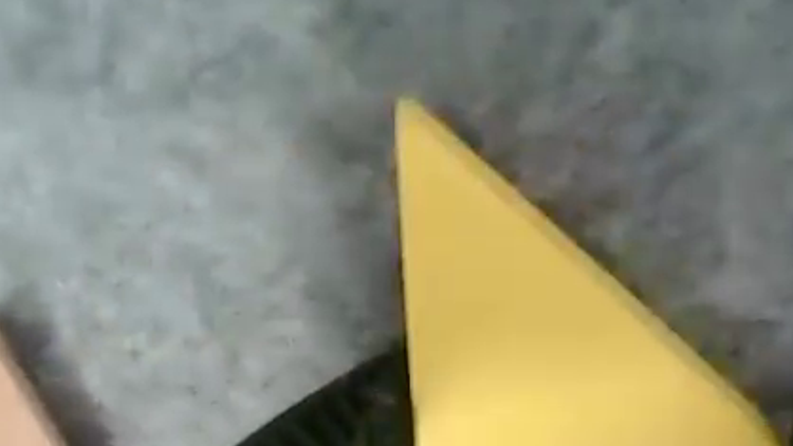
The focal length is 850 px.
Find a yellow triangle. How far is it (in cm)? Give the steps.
Location: (579, 439)
Opposite edges: (413, 398), (723, 379)
Size in the image = √((723 − 413)² + (398 − 379)²) = 311 px
Physical size ≈ 4.0 cm
Depth = focal length × physical size / size in the image = 850 × 4.0 / 311 = 10.9 cm
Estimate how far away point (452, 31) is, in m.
0.090
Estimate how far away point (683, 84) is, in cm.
9.2
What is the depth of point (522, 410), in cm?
10.6
